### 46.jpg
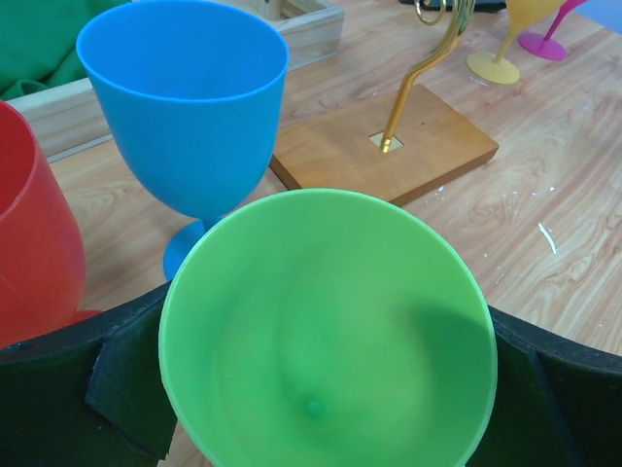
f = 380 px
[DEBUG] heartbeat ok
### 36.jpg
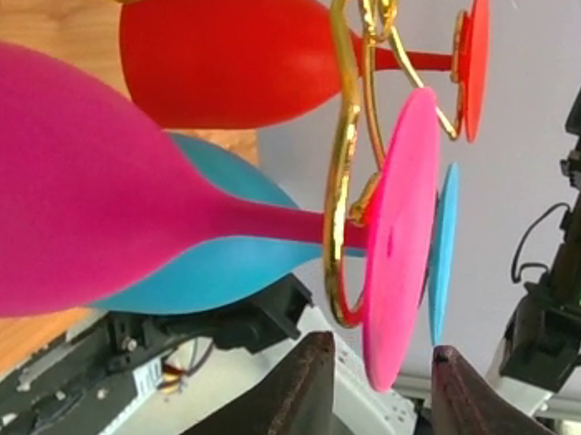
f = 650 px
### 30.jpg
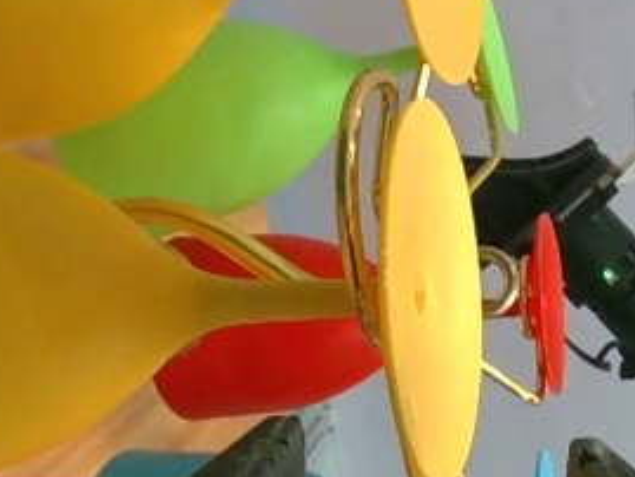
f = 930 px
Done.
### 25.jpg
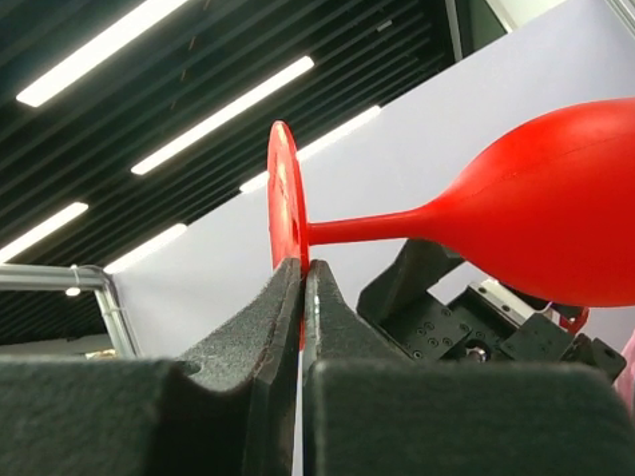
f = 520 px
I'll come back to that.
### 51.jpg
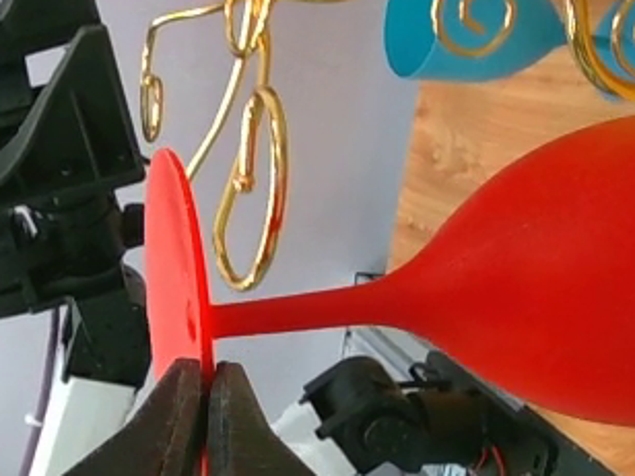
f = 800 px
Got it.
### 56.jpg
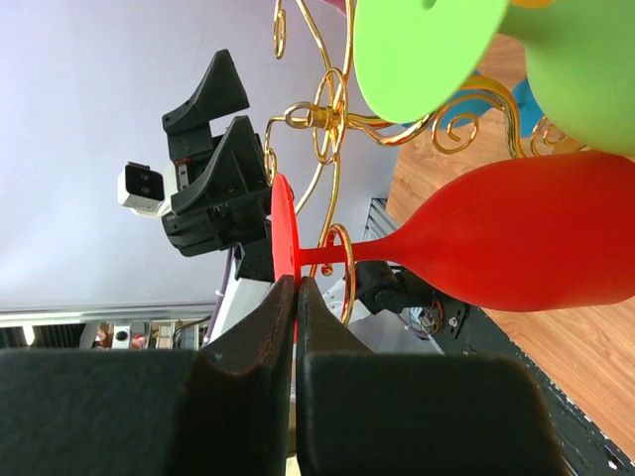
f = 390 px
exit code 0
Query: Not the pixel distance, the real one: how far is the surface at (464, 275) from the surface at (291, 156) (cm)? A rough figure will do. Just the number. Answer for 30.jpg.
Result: 17
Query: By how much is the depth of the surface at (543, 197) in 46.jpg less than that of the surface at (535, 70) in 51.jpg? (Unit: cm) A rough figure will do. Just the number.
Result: 30
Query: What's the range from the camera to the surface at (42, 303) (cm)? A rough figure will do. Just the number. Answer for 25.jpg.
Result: 394
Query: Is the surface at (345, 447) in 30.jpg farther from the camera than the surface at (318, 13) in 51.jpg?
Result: Yep
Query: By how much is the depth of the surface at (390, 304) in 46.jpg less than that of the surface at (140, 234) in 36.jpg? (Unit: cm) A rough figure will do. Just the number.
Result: 5
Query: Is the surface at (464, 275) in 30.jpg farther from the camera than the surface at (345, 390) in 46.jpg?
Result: Yep
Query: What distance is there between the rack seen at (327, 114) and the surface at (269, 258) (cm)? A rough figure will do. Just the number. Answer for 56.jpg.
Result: 32
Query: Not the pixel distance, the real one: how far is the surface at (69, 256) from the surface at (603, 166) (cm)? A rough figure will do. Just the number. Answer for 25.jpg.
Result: 383
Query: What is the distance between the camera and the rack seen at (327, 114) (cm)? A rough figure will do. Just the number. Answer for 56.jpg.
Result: 23
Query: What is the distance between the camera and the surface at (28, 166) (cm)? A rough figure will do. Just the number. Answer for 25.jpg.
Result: 247
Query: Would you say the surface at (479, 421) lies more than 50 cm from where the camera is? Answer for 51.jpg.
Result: Yep
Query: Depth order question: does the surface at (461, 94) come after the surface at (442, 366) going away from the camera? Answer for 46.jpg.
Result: Yep
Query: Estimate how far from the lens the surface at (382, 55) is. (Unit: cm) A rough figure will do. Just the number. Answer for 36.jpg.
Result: 32
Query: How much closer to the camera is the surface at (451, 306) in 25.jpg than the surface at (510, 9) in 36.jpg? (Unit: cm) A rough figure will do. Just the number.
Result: 42
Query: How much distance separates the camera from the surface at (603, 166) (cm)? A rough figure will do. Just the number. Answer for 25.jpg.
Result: 16
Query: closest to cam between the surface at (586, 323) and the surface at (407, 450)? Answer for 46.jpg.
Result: surface at (407, 450)
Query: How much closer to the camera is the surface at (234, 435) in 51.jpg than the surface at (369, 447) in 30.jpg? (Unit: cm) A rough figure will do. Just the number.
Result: 95
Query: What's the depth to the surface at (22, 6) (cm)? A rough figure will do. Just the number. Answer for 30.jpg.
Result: 24
